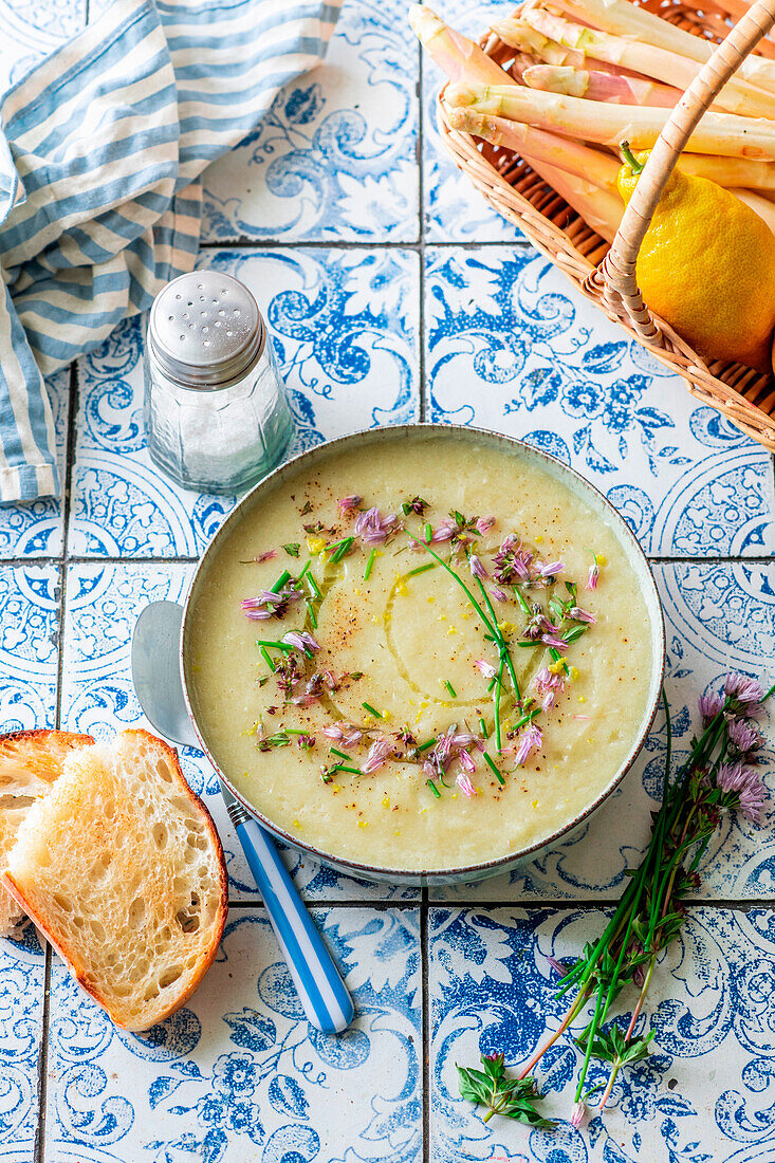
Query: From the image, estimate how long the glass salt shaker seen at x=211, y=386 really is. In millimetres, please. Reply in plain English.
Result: around 91mm
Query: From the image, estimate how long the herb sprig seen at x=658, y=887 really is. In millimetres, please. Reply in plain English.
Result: around 203mm
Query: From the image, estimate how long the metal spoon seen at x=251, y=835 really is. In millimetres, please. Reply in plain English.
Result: around 189mm
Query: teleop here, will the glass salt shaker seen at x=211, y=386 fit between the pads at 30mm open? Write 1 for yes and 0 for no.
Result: 0
